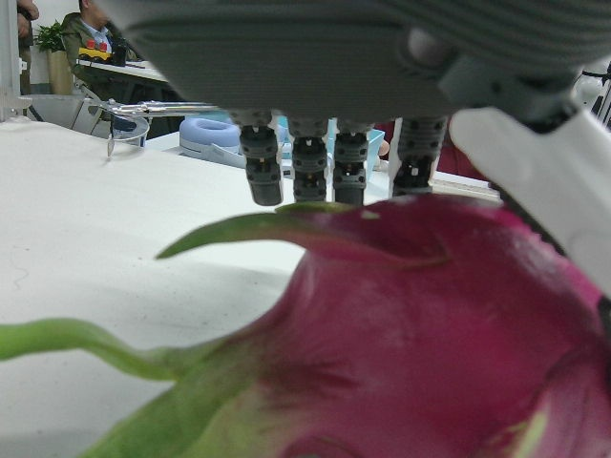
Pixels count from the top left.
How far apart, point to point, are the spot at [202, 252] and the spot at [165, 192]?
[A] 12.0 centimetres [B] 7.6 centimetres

[A] 12.0 centimetres

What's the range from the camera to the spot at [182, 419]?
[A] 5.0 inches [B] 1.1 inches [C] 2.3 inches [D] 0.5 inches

[A] 5.0 inches

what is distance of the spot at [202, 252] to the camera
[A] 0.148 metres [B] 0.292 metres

[B] 0.292 metres

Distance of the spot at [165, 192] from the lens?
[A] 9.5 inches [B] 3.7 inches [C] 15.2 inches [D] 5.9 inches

[C] 15.2 inches

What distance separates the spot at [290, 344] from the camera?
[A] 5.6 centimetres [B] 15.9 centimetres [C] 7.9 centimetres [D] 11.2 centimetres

[D] 11.2 centimetres

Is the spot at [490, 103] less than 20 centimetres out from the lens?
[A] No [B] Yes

[B] Yes

